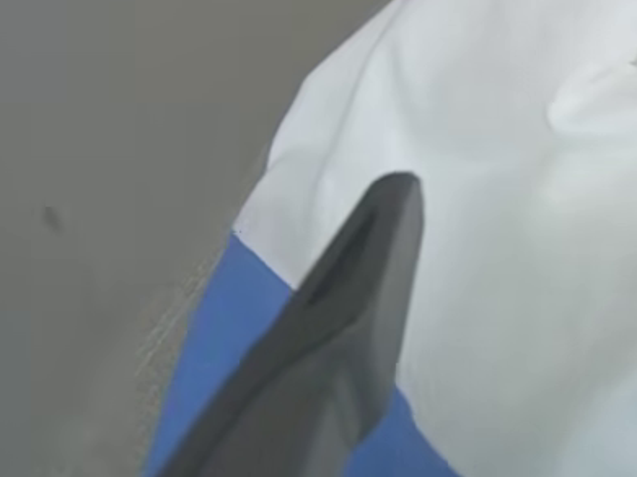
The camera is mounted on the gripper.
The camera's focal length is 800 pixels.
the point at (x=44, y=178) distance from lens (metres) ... 0.709
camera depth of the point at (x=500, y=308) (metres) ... 0.181
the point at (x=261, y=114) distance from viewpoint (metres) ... 0.695
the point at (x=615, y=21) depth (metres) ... 0.182
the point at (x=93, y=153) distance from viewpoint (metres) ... 0.709
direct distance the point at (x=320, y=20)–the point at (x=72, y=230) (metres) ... 0.262
